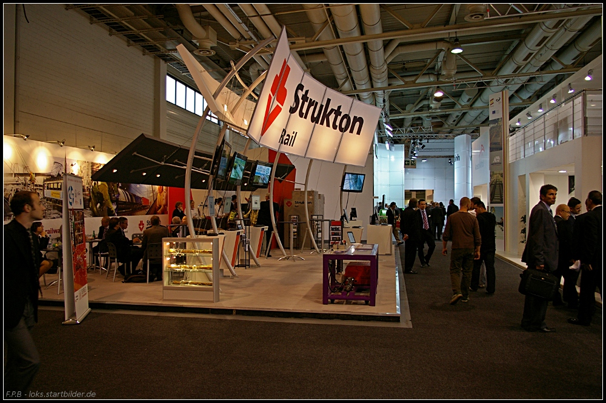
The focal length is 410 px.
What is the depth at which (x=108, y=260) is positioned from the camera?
8070 millimetres

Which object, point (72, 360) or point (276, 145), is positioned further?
point (276, 145)

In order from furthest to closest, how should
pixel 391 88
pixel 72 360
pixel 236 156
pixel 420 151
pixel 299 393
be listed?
pixel 420 151 → pixel 391 88 → pixel 236 156 → pixel 72 360 → pixel 299 393

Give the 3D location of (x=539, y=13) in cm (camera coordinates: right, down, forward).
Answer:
(468, -373, 804)

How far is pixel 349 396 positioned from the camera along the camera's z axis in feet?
10.2

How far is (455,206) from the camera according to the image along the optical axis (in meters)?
17.9

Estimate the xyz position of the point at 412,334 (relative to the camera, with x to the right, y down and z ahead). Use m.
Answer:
(1.24, 1.51, 4.60)

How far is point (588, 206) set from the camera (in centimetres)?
528

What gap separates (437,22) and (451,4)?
1696mm

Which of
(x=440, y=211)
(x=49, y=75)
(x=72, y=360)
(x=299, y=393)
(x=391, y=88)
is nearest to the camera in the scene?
(x=299, y=393)

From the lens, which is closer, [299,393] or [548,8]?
[299,393]

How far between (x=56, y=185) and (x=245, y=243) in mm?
4398

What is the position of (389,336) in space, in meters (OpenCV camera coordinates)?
(0.97, 1.51, 4.54)

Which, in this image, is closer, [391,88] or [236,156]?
[236,156]

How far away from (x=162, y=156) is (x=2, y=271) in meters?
5.32

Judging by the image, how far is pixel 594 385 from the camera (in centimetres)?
329

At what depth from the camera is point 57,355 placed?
3977 millimetres

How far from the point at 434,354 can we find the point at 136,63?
12.0 meters

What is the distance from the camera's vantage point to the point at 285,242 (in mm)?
13133

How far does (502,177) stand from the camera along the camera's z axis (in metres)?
11.9

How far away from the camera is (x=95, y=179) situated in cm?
710

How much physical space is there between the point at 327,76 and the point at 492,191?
26.0 ft

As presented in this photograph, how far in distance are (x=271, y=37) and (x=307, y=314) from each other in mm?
3974
